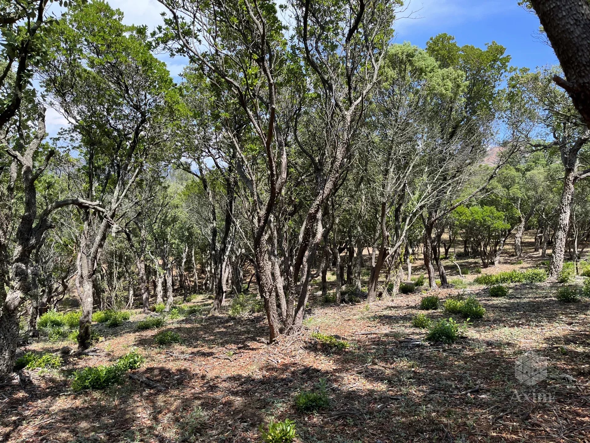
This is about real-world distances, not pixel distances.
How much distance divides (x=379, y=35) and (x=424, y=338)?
7662 mm

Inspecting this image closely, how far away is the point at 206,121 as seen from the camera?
32.0 ft

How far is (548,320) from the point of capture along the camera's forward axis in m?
7.86

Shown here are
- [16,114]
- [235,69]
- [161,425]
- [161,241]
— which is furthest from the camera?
[161,241]

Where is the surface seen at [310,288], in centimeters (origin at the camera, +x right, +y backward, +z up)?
(120, -2378, -508)

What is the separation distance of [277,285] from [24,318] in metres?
16.0

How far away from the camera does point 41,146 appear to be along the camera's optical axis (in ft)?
33.0

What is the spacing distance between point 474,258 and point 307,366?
35434mm

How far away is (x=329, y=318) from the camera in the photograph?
1131 cm

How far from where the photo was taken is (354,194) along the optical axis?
1452 cm

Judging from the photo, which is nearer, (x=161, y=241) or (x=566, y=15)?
(x=566, y=15)

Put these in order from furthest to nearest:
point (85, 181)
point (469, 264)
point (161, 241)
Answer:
point (469, 264)
point (161, 241)
point (85, 181)

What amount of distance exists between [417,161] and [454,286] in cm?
732

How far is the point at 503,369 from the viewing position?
17.7ft

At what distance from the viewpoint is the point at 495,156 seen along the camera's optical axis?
18.8 meters

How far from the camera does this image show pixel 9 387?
620 centimetres

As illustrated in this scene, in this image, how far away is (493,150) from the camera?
15.6 m

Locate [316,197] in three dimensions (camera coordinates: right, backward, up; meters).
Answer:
(0.54, -8.05, 0.61)

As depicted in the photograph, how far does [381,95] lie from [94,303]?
109 ft

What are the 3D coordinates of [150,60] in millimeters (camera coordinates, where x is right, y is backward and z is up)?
(-4305, -9344, 4789)

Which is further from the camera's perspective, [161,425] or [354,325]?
[354,325]

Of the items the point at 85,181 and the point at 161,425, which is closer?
the point at 161,425

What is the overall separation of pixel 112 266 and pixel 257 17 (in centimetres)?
2541
